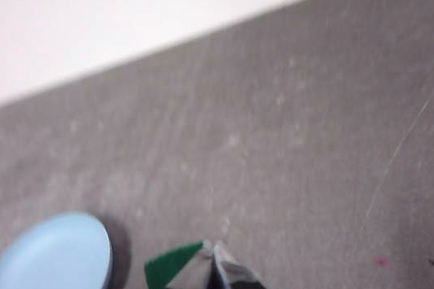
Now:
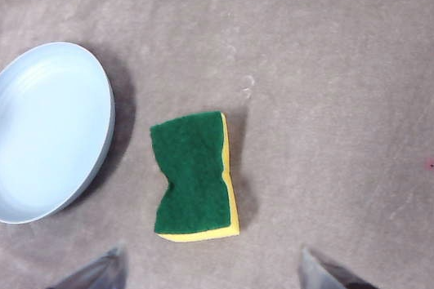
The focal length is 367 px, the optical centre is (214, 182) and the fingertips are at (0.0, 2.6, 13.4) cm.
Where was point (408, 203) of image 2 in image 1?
out of view
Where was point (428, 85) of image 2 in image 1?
[361, 205]
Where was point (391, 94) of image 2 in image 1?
[335, 215]
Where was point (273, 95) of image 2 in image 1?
[245, 230]
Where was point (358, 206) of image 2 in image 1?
out of view
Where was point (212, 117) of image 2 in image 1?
[197, 246]
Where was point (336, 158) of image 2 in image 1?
[304, 269]
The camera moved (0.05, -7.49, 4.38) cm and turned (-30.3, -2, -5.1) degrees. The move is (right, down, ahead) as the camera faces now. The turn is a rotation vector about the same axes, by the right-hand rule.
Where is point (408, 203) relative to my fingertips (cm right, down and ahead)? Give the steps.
Same point in image 1: out of view, so can't triangulate
Estimated depth ≈ 26.3 cm
Right of the camera = (x - centre x) · depth / focal length = (408 - 214) · 26.3 / 367 = 13.9 cm
Down from the camera = (y - centre y) · depth / focal length = (203 - 182) · 26.3 / 367 = 1.5 cm
Offset = (right, down, depth) - fingertips = (13.9, 1.5, 26.3) - (0.0, 2.6, 13.4) = (13.9, -1.1, 12.9) cm
Would closing now pinch that exact spot? no
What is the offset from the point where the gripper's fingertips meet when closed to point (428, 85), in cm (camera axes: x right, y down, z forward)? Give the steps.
Same point in image 1: (361, 205)
Lens distortion: small
With the camera's turn undone = (361, 205) rotated by (30.3, 2, 5.1) degrees = (400, 13)
Parallax in y = 13 - 85 = -72 px
Pixels from centre = 13 - 182 = -169 px
Depth = (focal length · move down - pixels from centre · move ahead) / parallax = (367 · (-7.49) - (-169) · 4.38) / (-72) = (-2748.83 - (-740.22)) / (-72) = -2008.61 / (-72) = 27.9 cm
Right of the camera = (x - centre x) · depth / focal length = (428 - 214) · 27.9 / 367 = 16.3 cm
Down from the camera = (y - centre y) · depth / focal length = (85 - 182) · 27.9 / 367 = -7.4 cm
Offset = (right, down, depth) - fingertips = (16.3, -7.4, 27.9) - (0.0, 2.6, 13.4) = (16.3, -10.0, 14.5) cm
Would closing now pinch that exact spot? no
